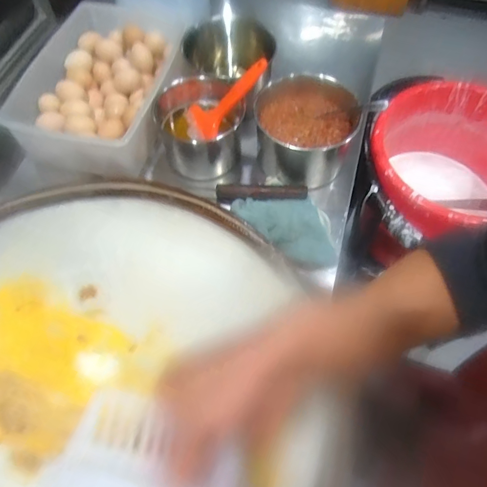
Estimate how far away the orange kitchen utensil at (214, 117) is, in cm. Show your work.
Opposite edges: (262, 57), (201, 139)
True span ~ 17.1 cm
Span in pixels = sqrt((262 - 201)**2 + (139 - 57)**2) = 102 px
Focal length ~ 400 px
Depth = focal length * true span / span in pixels = 400 * 17.1 / 102 = 67.1 cm
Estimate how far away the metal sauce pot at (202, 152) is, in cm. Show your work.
Opposite edges: (199, 75), (199, 181)
True span ~ 18.8 cm
Span in pixels = 181 - 75 = 106 px
Depth = focal length * true span / span in pixels = 400 * 18.8 / 106 = 70.9 cm
